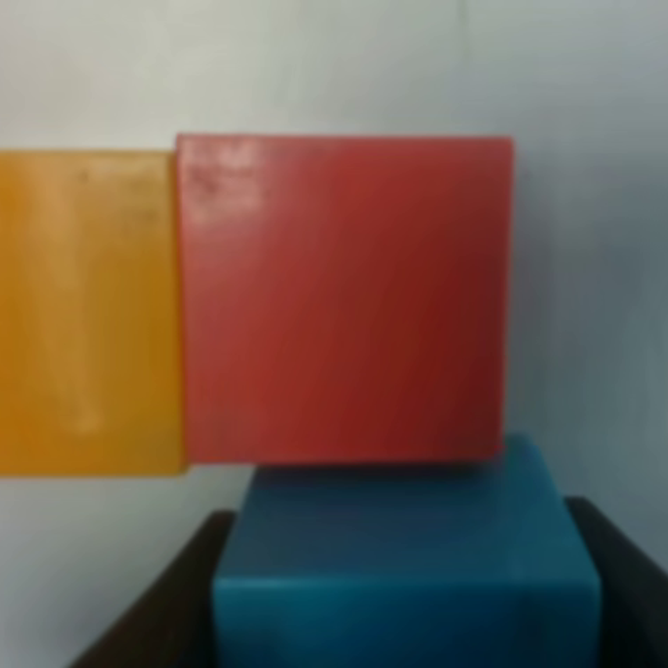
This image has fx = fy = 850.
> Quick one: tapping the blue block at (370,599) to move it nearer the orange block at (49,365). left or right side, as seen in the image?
Right
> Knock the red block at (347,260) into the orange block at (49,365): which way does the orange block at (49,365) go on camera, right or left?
Left
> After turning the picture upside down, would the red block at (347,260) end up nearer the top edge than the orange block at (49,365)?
No
